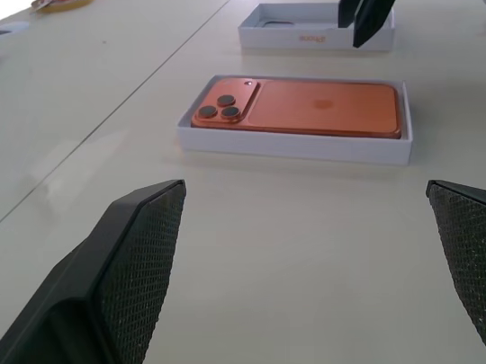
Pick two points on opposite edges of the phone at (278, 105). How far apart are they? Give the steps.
Actual size ≈ 15.6 cm
Endpoints: (201, 102), (397, 111)
Size in pixels = √((397 − 201)² + (111 − 102)²) = 196 px
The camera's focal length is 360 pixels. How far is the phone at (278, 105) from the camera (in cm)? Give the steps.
Distance from the camera = focal length × actual size / size in pixels = 360 × 15.6 / 196 = 28.7 cm
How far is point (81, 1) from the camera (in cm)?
69.0
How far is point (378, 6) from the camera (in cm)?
30.5
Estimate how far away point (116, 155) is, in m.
0.297
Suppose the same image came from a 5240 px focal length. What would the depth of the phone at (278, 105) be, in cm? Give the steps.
Distance from the camera = focal length × actual size / size in pixels = 5240 × 15.6 / 196 = 417.1 cm
